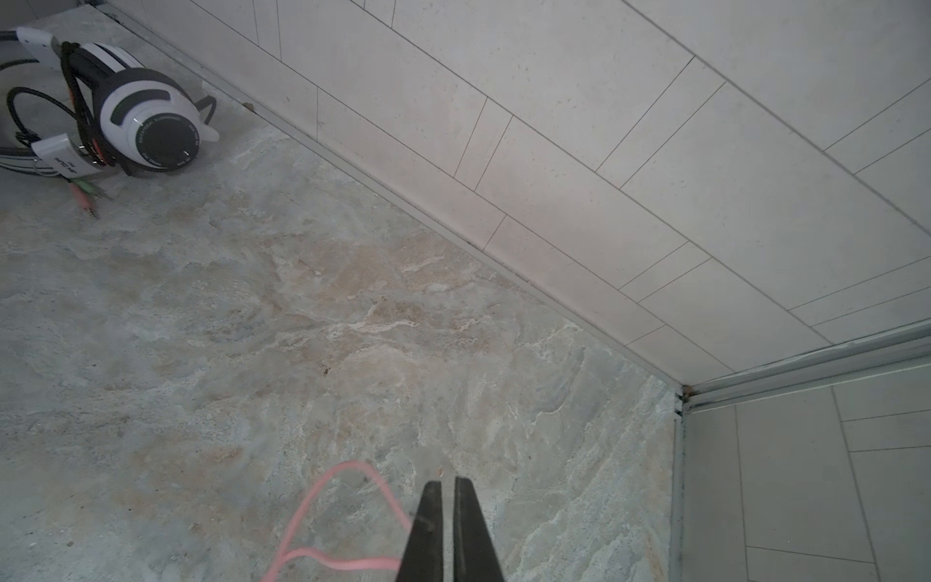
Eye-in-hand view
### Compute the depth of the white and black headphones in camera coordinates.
0.35 m

